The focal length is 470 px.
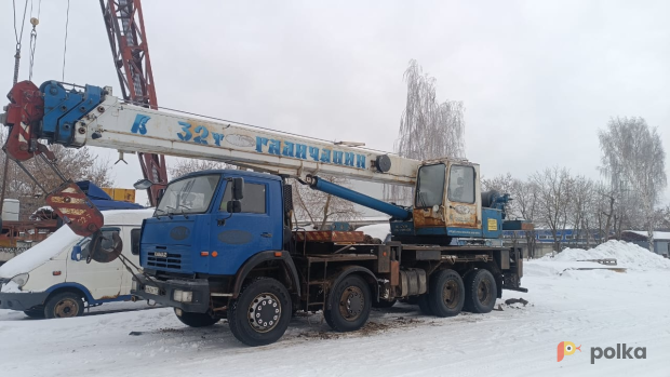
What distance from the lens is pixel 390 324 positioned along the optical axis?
30.5 feet

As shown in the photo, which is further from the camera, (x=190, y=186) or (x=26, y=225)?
(x=26, y=225)

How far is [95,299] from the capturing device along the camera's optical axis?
32.8ft

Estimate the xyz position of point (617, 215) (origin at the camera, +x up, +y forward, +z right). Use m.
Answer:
(-2.71, 47.22, 28.35)

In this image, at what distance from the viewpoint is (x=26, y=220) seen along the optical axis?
14930 mm

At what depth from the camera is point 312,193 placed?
24.2 metres

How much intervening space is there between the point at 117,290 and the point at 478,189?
27.8ft

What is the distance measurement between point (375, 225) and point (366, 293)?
45.4 feet

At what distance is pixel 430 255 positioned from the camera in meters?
9.98

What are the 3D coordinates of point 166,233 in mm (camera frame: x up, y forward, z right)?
(-699, 7246, -2587)

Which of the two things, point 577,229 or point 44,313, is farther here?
point 577,229

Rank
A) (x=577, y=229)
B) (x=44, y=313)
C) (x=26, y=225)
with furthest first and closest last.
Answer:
1. (x=577, y=229)
2. (x=26, y=225)
3. (x=44, y=313)

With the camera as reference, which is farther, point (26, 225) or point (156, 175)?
point (156, 175)

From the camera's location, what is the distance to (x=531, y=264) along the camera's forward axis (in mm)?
22031

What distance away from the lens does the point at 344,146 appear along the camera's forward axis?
9.68 metres

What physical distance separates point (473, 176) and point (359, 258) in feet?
13.6

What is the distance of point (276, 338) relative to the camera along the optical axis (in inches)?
283

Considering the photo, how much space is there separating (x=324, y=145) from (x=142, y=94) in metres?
13.0

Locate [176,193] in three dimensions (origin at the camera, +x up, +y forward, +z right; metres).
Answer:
(-0.09, 7.72, -2.60)

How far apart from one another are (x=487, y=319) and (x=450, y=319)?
80 cm

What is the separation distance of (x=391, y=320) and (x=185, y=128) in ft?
18.5

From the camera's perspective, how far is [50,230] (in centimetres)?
1491

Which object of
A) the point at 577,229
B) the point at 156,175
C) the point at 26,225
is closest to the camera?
the point at 26,225
